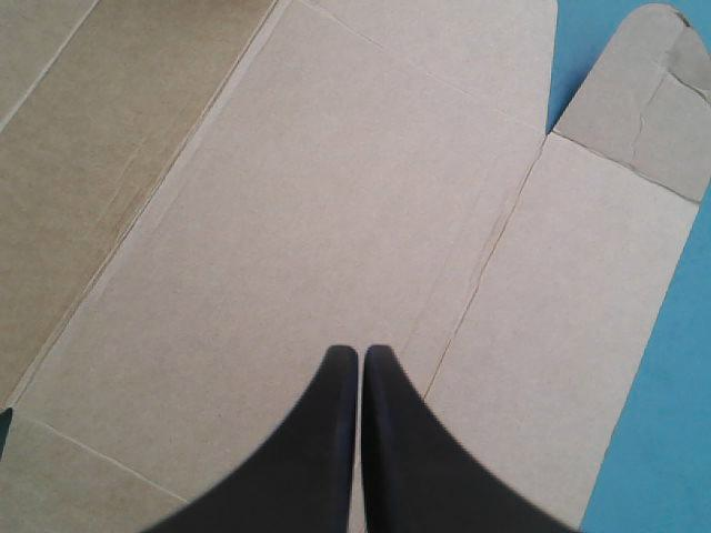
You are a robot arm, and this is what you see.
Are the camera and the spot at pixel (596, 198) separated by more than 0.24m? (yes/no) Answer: Yes
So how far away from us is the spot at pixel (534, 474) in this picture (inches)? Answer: Approximately 11.4in
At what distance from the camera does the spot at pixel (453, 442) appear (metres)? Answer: Approximately 0.082m
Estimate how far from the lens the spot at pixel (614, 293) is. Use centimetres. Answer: Approximately 31.6cm
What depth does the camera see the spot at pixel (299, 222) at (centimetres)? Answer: Approximately 31.3cm
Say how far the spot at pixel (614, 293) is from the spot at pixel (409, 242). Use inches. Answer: Approximately 4.8in
